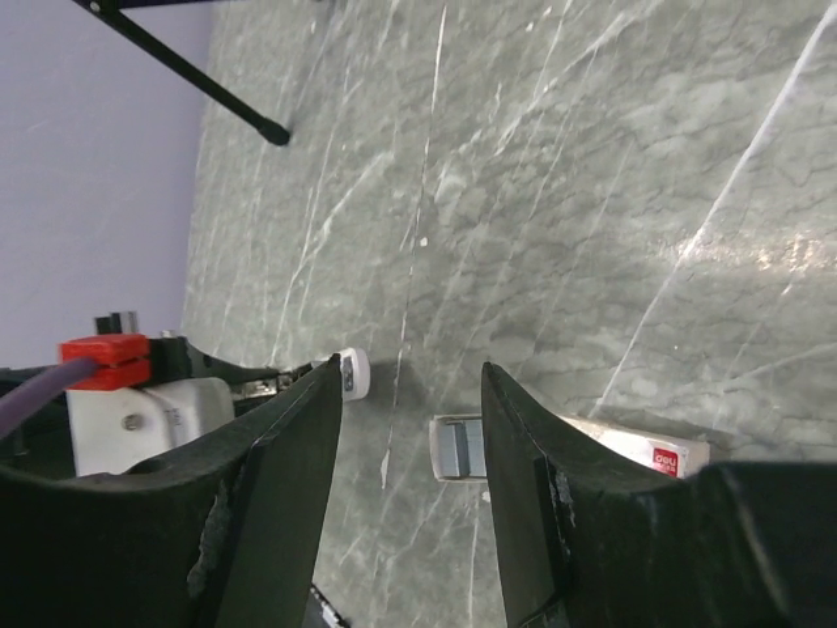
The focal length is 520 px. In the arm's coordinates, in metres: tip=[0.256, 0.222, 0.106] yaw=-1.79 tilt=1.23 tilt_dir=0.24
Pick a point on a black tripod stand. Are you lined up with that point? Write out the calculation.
Black tripod stand: at (242, 110)
Spot straight below the gripper: (601, 376)
Error right in the picture ≈ -0.289 m
Error up in the picture ≈ 0.219 m
Picture right, in the arm's axes = (cos(yaw), sin(yaw)) = (cos(-1.79), sin(-1.79)) = (-0.217, -0.976)
Picture up, in the arm's axes = (-sin(yaw), cos(yaw)) = (0.976, -0.217)
Move = error right × picture right + error up × picture up = -0.289 × (-0.217, -0.976) + 0.219 × (0.976, -0.217) = (0.276, 0.235) m
New position = tip + move = (0.256, 0.222) + (0.276, 0.235) = (0.532, 0.457) m
Length of the move = √(0.276² + 0.235²) = 0.362 m
Lined up (within 0.02 m)? 0.362 ≥ 0.02, so no
